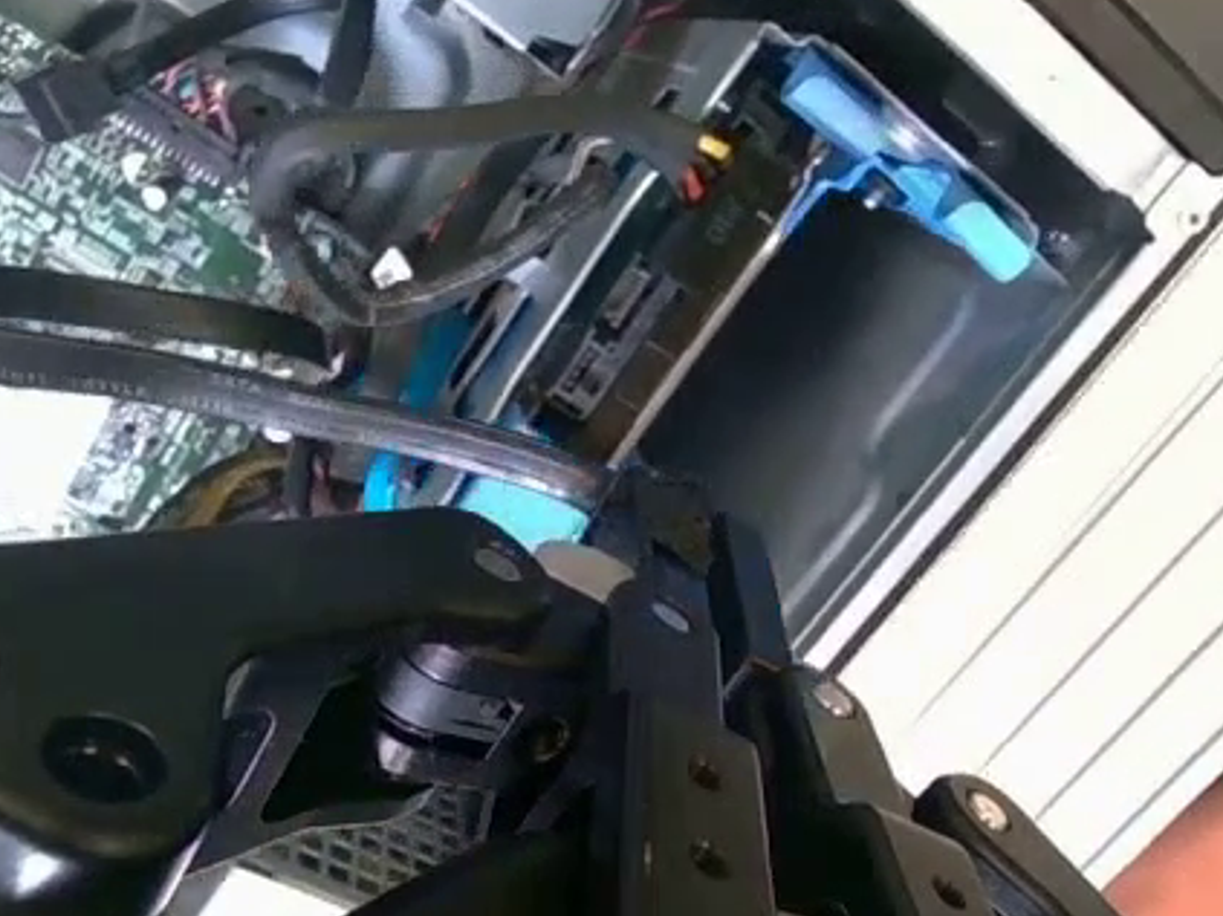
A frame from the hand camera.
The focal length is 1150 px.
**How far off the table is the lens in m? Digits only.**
0.330

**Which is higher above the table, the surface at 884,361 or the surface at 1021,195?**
surface at 1021,195

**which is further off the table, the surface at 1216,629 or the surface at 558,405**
surface at 558,405

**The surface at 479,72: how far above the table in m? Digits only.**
0.000

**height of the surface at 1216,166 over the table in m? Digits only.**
0.164

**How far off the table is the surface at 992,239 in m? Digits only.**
0.156

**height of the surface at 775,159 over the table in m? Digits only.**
0.153

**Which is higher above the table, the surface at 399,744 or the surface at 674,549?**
surface at 399,744

